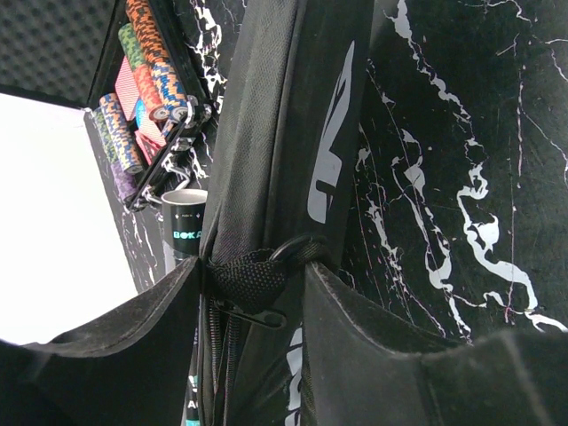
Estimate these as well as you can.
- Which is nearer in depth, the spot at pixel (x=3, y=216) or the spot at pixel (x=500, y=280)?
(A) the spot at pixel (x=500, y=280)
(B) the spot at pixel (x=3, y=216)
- A
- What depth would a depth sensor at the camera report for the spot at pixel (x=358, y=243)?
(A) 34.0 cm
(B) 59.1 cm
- A
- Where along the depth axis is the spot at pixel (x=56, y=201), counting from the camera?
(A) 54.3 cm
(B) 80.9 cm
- B
